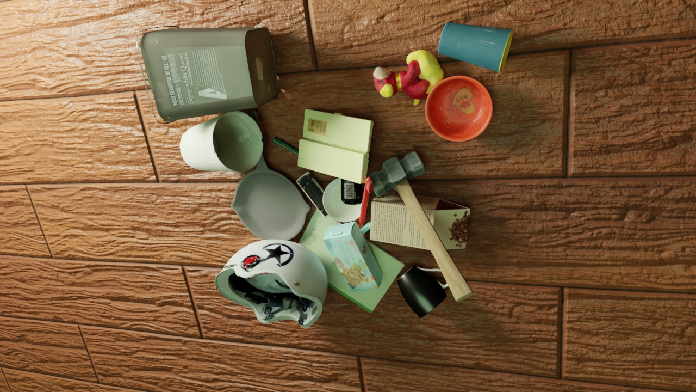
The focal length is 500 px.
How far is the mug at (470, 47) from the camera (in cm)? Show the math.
Edges: (441, 32), (508, 52)
Real span ≈ 13.0 cm
Span in pixels = √((508 − 441)² + (52 − 32)²) = 70 px
Distance from the camera = focal length × real span / span in pixels = 500 × 13.0 / 70 = 92.9 cm
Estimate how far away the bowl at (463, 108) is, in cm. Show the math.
Edges: (425, 108), (492, 108)
Real span ≈ 13.5 cm
Span in pixels = 492 − 425 = 67 px
Distance from the camera = focal length × real span / span in pixels = 500 × 13.5 / 67 = 100.7 cm
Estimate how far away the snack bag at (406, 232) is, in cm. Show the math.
Edges: (370, 213), (468, 228)
Real span ≈ 21.9 cm
Span in pixels = √((468 − 370)² + (228 − 213)²) = 99 px
Distance from the camera = focal length × real span / span in pixels = 500 × 21.9 / 99 = 110.6 cm
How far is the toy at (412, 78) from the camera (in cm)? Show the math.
Edges: (376, 90), (439, 63)
Real span ≈ 13.8 cm
Span in pixels = √((439 − 376)² + (90 − 63)²) = 69 px
Distance from the camera = focal length × real span / span in pixels = 500 × 13.8 / 69 = 100.0 cm
